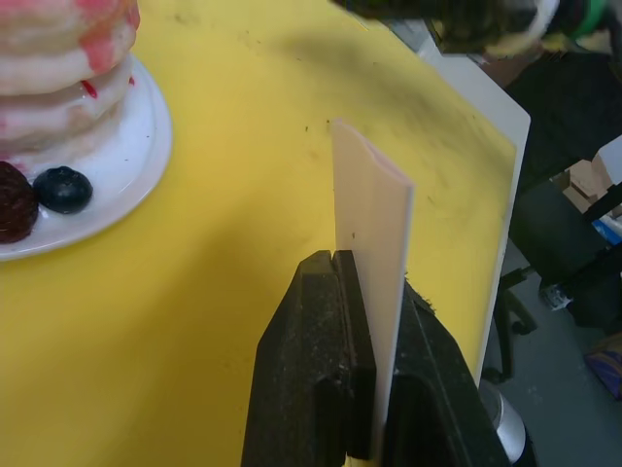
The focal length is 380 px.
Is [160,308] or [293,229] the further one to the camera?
[293,229]

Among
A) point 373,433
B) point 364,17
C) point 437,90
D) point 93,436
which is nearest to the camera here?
point 373,433

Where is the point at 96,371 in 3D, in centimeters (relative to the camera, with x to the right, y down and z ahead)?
(-5.7, 3.6, 10.1)

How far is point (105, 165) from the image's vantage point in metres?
0.123

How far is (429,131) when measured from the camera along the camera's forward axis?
303mm

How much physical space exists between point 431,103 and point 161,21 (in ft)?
0.751

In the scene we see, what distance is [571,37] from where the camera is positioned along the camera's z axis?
8.26 inches

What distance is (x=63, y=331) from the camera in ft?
0.337

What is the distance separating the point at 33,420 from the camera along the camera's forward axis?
9.0 cm

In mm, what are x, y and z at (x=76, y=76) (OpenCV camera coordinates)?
(-59, -40, 96)

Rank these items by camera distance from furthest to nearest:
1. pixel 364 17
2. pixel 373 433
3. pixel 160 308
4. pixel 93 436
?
pixel 364 17 > pixel 160 308 > pixel 93 436 > pixel 373 433

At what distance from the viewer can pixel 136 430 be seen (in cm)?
9.8

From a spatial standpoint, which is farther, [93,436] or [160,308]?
[160,308]

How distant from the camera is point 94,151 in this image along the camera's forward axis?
0.397 feet

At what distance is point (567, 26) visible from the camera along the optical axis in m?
0.206

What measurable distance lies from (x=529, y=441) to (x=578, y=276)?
2.589 ft

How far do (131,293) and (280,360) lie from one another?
0.074 metres

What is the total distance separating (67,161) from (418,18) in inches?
7.30

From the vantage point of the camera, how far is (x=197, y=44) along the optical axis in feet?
0.678

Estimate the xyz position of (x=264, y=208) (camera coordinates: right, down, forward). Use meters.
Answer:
(-0.020, -0.010, 0.166)

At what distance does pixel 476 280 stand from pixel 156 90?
0.195 metres

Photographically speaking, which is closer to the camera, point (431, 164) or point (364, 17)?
point (364, 17)

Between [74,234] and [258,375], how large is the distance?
79 mm
